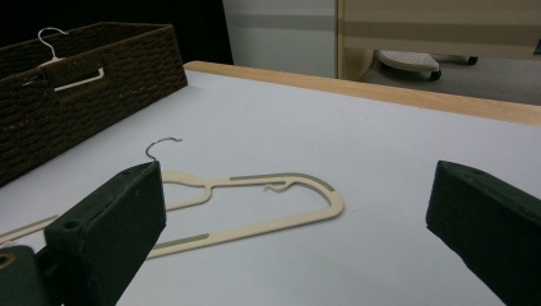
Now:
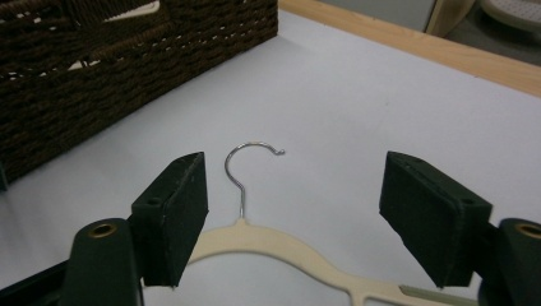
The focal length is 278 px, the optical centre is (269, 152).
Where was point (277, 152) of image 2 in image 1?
[177, 140]
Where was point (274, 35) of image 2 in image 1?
[186, 84]
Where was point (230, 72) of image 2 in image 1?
[154, 108]
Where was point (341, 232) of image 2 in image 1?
[206, 166]
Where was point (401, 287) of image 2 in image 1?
[230, 178]
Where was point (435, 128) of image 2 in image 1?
[270, 114]
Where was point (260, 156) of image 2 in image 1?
[168, 144]
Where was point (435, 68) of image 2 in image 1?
[279, 87]
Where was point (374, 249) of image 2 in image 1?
[222, 168]
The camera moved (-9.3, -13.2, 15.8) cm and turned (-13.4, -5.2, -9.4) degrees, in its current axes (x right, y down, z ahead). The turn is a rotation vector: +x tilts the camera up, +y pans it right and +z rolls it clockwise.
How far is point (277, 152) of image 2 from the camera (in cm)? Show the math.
Match in image 1: (177, 140)
Lens distortion: small
Without the rotation = (177, 140) rotated by (13.4, 5.2, 9.4) degrees = (209, 61)
Shift in y = 61 - 152 = -91 px
Pixels from centre = 61 - 152 = -91 px
Depth = (focal length * move down - pixels from centre * move ahead) / shift = (278 * (-13.2) - (-91) * 15.8) / (-91) = (-3669.6 - (-1437.8)) / (-91) = -2231.8 / (-91) = 24.5 cm
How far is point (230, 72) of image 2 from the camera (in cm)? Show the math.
Match in image 1: (154, 108)
Lens distortion: small
Without the rotation = (154, 108) rotated by (13.4, 5.2, 9.4) degrees = (190, 23)
Shift in y = 23 - 72 = -49 px
Pixels from centre = 23 - 152 = -129 px
Depth = (focal length * move down - pixels from centre * move ahead) / shift = (278 * (-13.2) - (-129) * 15.8) / (-49) = (-3669.6 - (-2038.2)) / (-49) = -1631.4 / (-49) = 33.3 cm
